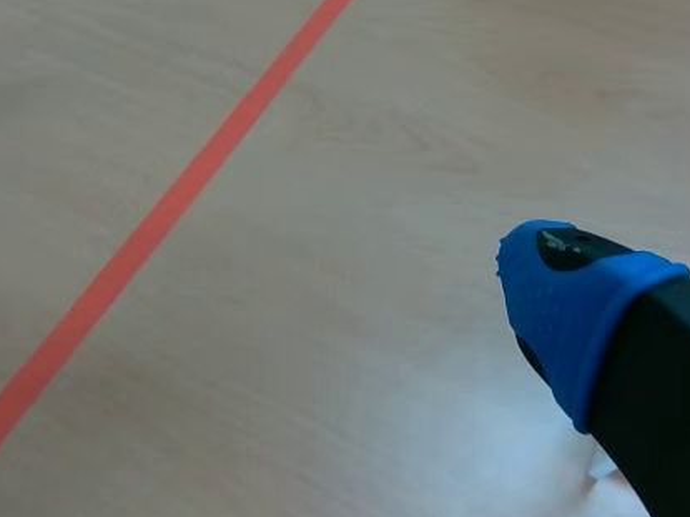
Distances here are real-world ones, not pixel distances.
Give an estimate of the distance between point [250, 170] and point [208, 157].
3.3 cm.
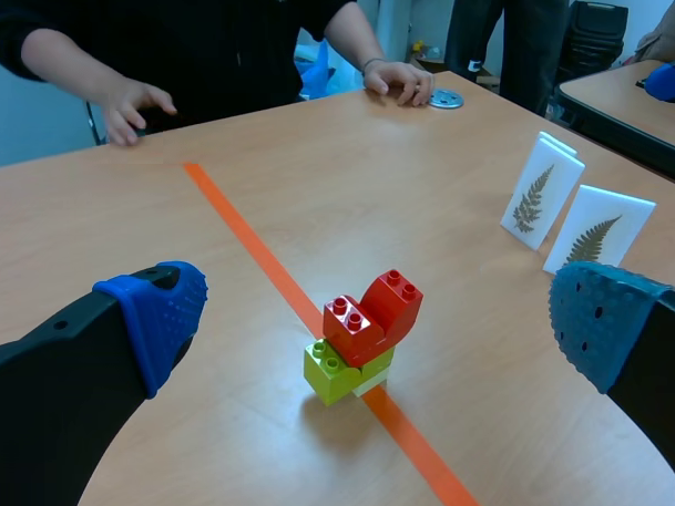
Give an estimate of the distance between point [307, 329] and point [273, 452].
10.8 cm.
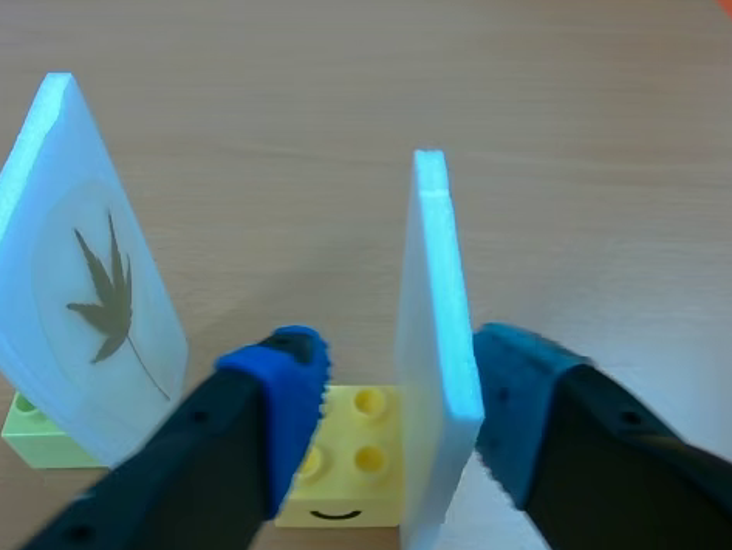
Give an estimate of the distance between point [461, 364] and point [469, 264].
11.8 cm.
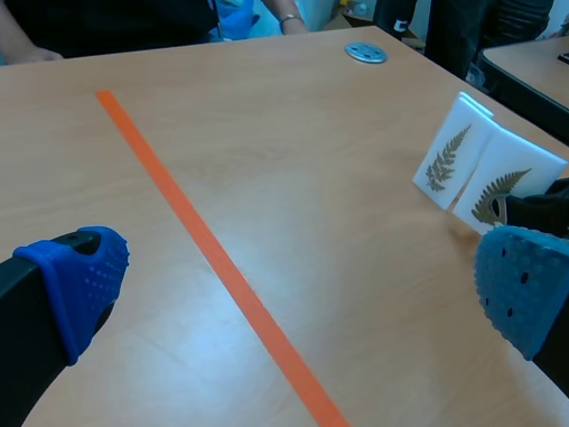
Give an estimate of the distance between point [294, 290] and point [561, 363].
29.8 cm.
